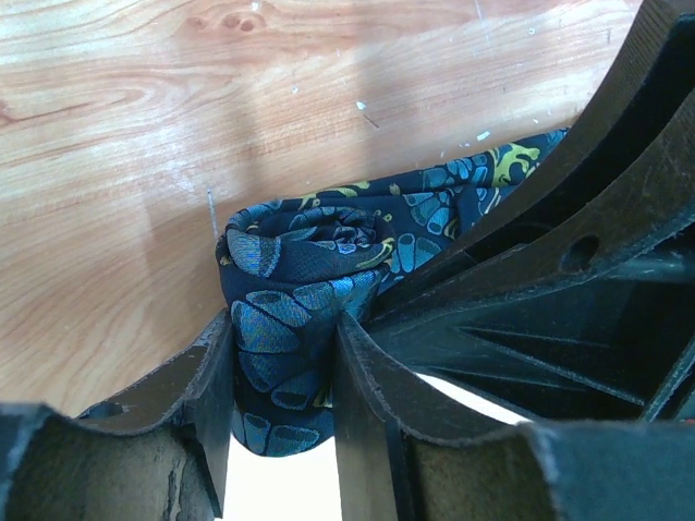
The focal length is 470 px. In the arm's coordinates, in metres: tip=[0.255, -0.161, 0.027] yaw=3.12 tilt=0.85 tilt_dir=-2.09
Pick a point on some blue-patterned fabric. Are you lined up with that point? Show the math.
Blue-patterned fabric: pixel (317, 249)
Where the gripper would land if lowered vertically: (285, 318)
Gap right in the image: about -0.001 m
Gap up in the image: about 0.025 m
Image right, in the arm's axes = (cos(yaw), sin(yaw)) = (cos(3.12), sin(3.12)) = (-1.000, 0.022)
Image up, in the arm's axes = (-sin(yaw), cos(yaw)) = (-0.022, -1.000)
Move = gap right * image right + gap up * image up = -0.001 * (-1.000, 0.022) + 0.025 * (-0.022, -1.000) = (0.000, -0.025) m
Goal = tip + move = (0.255, -0.161) + (0.000, -0.025) = (0.255, -0.186) m
Length of the move = sqrt(0.000^2 + (-0.025)^2) = 0.025 m
Lined up (within 0.02 m)? 0.025 >= 0.02, so no
